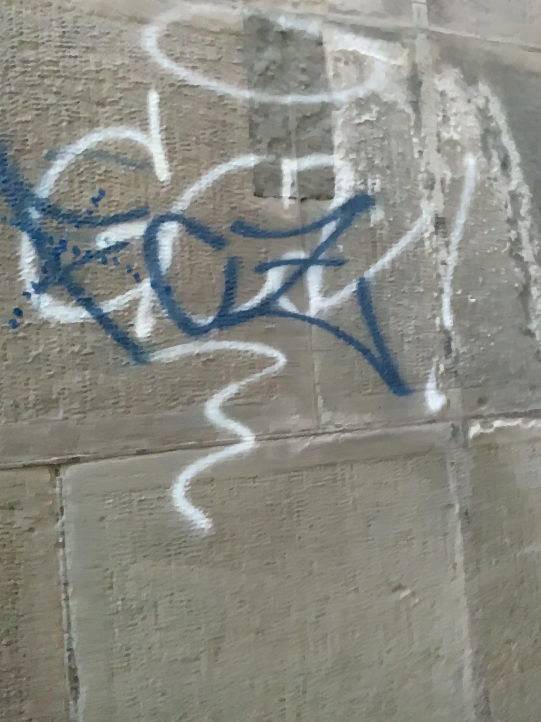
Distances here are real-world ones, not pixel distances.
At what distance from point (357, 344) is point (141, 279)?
1.53 feet

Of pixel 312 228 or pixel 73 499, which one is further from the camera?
pixel 312 228

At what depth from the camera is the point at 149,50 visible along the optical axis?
3.82 ft

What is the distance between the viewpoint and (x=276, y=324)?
3.97ft

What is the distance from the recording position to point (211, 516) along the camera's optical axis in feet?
3.72

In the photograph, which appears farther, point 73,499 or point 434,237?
point 434,237

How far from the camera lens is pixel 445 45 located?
1.41 meters

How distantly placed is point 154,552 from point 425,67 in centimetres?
121

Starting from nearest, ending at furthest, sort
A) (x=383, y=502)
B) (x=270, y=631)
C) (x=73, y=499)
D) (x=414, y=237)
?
1. (x=73, y=499)
2. (x=270, y=631)
3. (x=383, y=502)
4. (x=414, y=237)

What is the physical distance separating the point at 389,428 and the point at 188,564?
19.4 inches

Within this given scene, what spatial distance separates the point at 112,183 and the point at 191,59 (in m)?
0.31

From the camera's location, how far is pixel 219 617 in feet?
3.68

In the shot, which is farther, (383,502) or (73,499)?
(383,502)

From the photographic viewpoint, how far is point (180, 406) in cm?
113

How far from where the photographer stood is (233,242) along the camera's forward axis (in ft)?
3.90

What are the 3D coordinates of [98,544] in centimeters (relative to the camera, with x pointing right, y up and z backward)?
(-30, -34, -106)

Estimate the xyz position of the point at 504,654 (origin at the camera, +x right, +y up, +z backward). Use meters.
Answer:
(0.52, -0.67, -1.33)

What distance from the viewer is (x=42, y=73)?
1.10 metres

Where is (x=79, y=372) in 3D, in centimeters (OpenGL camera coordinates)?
(-34, -3, -108)

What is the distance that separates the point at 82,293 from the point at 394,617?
35.6 inches

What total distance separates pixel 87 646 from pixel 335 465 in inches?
22.1

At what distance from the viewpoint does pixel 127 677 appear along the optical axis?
1.06m

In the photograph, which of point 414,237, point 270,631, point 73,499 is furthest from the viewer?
point 414,237
